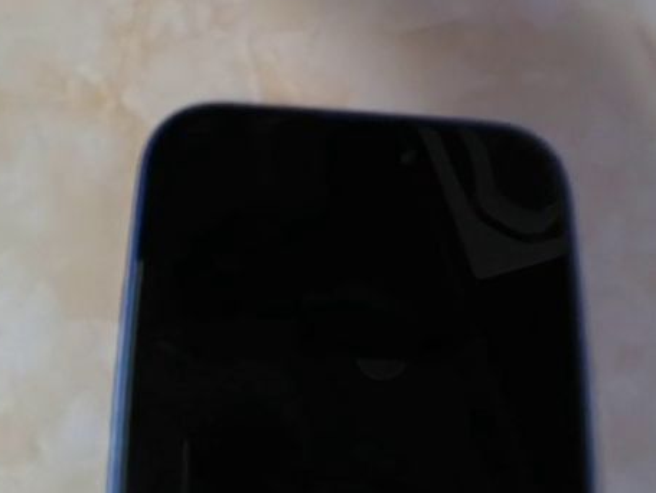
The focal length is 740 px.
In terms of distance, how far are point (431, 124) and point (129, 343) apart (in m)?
0.06

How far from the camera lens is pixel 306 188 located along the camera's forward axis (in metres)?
0.12

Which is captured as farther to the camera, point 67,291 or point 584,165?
point 584,165

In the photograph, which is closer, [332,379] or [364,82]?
[332,379]

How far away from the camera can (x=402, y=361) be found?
108 millimetres

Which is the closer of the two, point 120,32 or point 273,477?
point 273,477

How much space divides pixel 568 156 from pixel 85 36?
94 mm

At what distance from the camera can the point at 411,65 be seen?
0.14m

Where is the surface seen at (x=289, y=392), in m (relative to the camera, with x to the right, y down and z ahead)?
(-0.006, 0.021, 0.105)

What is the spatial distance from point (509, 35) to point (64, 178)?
0.09 m

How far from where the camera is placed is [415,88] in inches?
5.34

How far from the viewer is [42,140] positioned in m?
0.12

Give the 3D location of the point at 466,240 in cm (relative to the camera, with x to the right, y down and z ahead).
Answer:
(2.2, -0.1, 11.6)

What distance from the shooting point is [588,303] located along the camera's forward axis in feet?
0.41

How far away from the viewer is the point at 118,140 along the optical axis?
12.4 cm

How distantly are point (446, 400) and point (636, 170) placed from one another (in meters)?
0.06

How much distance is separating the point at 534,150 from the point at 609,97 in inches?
1.24

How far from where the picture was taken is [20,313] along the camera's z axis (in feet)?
0.37

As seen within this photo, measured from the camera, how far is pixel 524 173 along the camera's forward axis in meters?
0.12

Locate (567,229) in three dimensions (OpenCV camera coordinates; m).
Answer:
(0.040, -0.003, 0.119)

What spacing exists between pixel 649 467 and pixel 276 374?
0.07 meters
